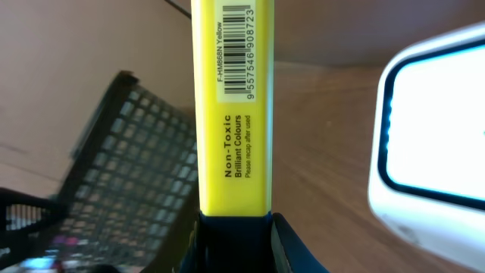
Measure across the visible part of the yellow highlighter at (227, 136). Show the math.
Actual size ≈ 2.4 cm
Edge pixels: (197, 136), (271, 136)
Size in pixels = 271 − 197 = 74 px
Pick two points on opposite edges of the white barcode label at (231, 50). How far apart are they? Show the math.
Actual size ≈ 1.2 cm
Edge pixels: (216, 51), (256, 50)
Size in pixels = √((256 − 216)² + (51 − 50)²) = 40 px
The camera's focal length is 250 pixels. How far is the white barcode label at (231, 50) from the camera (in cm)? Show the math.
Depth = focal length × actual size / size in pixels = 250 × 1.2 / 40 = 7.5 cm
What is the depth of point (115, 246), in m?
0.550
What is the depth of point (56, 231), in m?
0.493
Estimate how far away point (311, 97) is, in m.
0.399
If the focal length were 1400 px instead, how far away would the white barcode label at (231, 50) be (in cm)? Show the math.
Depth = focal length × actual size / size in pixels = 1400 × 1.2 / 40 = 42.0 cm
